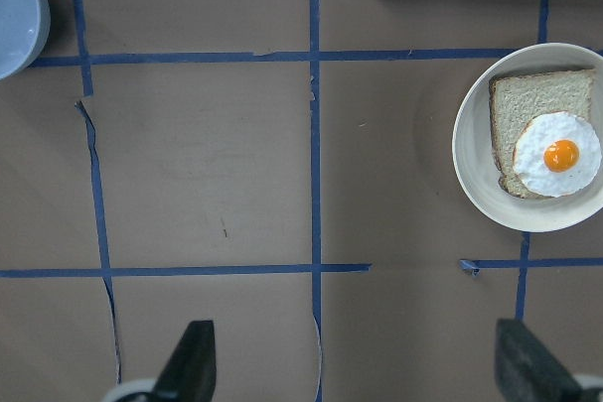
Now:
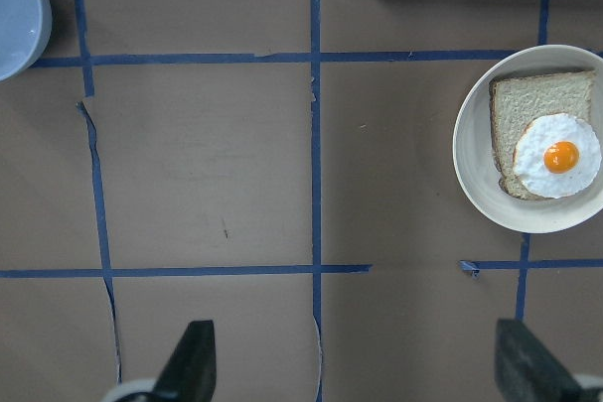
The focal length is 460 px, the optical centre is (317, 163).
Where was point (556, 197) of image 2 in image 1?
[556, 195]
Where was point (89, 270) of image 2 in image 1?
[89, 270]
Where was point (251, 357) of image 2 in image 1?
[251, 357]
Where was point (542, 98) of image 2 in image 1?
[542, 97]
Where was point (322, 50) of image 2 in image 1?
[321, 49]
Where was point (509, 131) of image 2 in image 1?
[508, 130]
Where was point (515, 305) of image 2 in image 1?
[515, 304]
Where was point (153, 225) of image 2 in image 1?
[152, 225]
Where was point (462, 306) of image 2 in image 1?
[462, 305]
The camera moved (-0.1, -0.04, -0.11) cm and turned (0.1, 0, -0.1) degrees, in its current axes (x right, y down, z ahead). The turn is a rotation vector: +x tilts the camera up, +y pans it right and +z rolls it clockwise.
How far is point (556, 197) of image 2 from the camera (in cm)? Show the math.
Match in image 1: (556, 195)
Lens distortion: small
With the camera's turn undone = (556, 195) rotated by (-0.1, 0, 0.1) degrees = (556, 196)
Disparity in y = 196 - 197 = -1 px, too small to triangulate
Estimated depth ≈ 49.5 cm
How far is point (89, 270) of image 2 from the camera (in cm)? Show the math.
Match in image 1: (89, 270)
Lens distortion: small
With the camera's turn undone = (89, 270) rotated by (-0.1, 0, 0.1) degrees = (89, 270)
Disparity in x = 89 - 89 = 0 px, too small to triangulate
Estimated depth ≈ 52.7 cm
